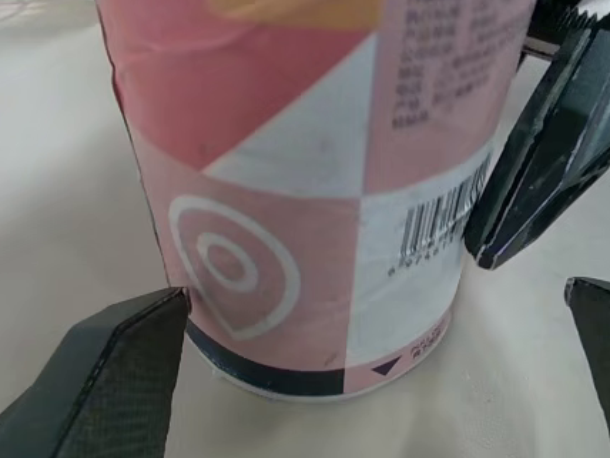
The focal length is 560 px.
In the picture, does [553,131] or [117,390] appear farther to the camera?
[553,131]

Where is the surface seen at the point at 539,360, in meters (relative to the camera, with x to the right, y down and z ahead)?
(0.053, 0.030, 0.122)

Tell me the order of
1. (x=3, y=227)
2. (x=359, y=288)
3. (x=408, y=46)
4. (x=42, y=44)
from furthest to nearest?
1. (x=42, y=44)
2. (x=3, y=227)
3. (x=359, y=288)
4. (x=408, y=46)

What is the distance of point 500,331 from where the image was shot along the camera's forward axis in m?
0.127

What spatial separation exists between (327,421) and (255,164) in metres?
0.059

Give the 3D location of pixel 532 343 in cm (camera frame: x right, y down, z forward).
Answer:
(5.3, 2.6, 12.5)

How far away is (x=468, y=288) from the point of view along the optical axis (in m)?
0.137

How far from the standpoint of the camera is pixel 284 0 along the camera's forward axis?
6.3 cm

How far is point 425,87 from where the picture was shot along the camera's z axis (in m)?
0.071

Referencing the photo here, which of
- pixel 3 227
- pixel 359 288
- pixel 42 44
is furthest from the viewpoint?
pixel 42 44

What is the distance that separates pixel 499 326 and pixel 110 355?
91 millimetres

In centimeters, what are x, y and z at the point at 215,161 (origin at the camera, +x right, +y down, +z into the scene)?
(-1.2, -0.9, 7.9)

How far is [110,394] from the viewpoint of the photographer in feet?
0.226

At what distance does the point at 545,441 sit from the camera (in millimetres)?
108

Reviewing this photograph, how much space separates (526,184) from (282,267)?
49 millimetres

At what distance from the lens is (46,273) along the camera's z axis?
5.52 inches

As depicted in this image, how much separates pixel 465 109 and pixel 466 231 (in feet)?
0.116

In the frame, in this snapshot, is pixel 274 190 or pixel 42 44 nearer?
pixel 274 190

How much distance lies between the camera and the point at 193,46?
0.231 feet

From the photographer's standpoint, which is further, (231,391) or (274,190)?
(231,391)

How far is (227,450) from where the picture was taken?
10.6 centimetres

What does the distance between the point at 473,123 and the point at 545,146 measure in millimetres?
30
